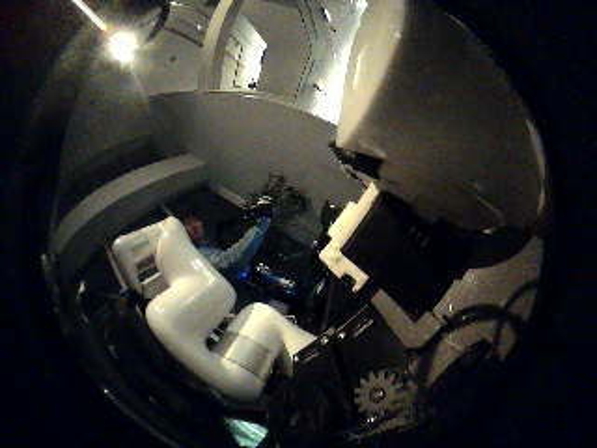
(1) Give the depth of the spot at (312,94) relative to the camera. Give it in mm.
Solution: Roughly 3124 millimetres from the viewpoint.
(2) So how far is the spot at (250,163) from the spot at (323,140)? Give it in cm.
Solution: approx 128.2 centimetres
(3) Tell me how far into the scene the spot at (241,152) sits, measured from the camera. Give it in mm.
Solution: 2228 millimetres, roughly.
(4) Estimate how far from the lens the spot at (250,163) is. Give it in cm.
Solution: Looks like 226.8 centimetres.
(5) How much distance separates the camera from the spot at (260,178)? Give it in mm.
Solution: 2347 millimetres, roughly.
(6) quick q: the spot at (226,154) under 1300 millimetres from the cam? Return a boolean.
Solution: False
